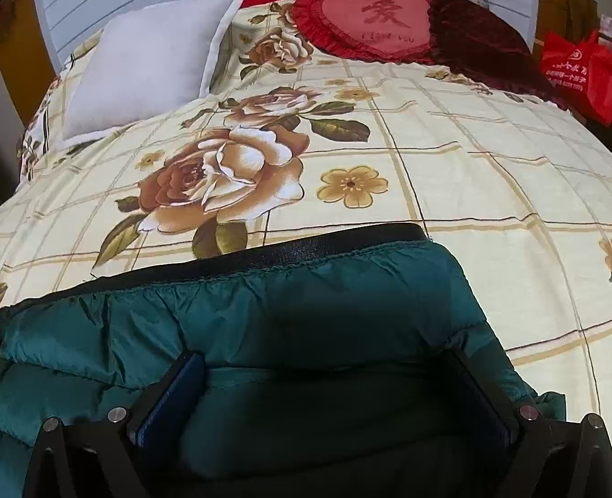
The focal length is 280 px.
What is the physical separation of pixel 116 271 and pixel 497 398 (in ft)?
0.798

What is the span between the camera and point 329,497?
0.067 meters

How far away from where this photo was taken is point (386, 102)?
0.310m

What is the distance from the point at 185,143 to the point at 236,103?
0.114 metres

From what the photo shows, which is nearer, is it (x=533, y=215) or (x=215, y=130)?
(x=533, y=215)

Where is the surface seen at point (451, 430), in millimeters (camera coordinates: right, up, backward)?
(57, -70, -82)

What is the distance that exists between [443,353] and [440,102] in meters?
0.347

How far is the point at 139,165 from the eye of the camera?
29.3 centimetres

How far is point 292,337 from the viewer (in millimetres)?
107

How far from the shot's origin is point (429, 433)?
8.4 centimetres

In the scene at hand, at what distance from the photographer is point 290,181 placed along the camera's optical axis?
21.9 centimetres

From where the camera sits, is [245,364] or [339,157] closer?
[245,364]

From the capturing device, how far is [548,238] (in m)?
0.154

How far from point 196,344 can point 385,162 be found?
7.78 inches

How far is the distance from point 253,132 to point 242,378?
0.848 ft

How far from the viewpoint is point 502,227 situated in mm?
165

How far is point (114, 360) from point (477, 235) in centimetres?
23.1

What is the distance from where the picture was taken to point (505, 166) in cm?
21.1

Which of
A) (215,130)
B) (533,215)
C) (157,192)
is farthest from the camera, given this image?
(215,130)

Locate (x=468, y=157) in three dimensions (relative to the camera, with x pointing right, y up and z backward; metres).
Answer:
(0.151, 0.090, -0.221)

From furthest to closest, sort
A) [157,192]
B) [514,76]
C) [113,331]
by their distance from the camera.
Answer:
[514,76] → [157,192] → [113,331]

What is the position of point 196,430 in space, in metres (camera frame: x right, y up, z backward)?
(-0.045, -0.070, -0.088)

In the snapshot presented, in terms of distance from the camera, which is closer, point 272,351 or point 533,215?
point 272,351
